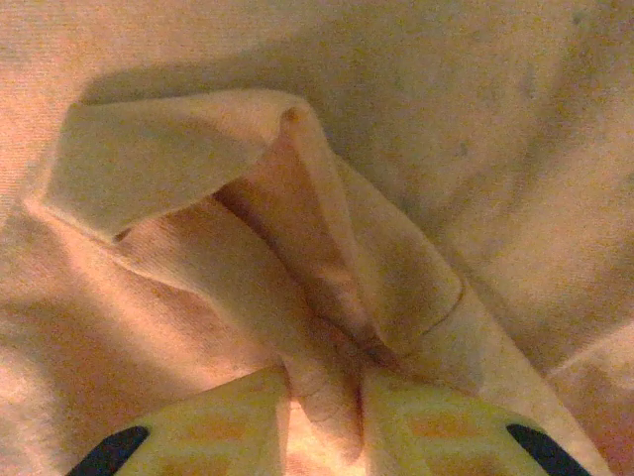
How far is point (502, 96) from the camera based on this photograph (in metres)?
0.073

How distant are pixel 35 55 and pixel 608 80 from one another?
108 mm

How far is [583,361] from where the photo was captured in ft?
0.323

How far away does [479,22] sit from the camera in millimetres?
67

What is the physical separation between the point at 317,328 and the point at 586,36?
76 millimetres

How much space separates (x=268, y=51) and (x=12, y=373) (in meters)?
0.098

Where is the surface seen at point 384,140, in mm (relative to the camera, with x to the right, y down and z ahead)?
(13, -20, 78)

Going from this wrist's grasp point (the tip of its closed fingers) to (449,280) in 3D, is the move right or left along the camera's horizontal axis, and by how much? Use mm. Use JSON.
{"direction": "right", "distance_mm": 26}

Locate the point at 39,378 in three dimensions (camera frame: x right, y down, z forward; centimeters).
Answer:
(-7.0, 3.4, 9.6)

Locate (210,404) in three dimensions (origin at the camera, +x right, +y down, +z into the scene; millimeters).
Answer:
(-20, 30, 72)

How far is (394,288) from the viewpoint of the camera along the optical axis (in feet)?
0.272

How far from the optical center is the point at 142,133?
74 mm

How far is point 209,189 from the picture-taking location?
7.4cm

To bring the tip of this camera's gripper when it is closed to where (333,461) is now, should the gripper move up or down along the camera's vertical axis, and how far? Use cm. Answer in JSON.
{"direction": "down", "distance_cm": 2.0}

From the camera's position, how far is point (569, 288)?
0.092 metres

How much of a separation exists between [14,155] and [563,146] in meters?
0.113

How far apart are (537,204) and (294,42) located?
6.0cm

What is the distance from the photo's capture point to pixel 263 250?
84 millimetres

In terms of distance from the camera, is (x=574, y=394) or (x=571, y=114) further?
(x=574, y=394)

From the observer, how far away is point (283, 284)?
8.5cm

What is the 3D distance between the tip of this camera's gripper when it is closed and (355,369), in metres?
0.009

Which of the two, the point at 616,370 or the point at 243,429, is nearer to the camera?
the point at 243,429

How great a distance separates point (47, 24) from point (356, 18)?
0.185 ft

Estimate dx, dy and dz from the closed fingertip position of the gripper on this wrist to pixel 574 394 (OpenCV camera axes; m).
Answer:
(0.066, 0.006, 0.009)
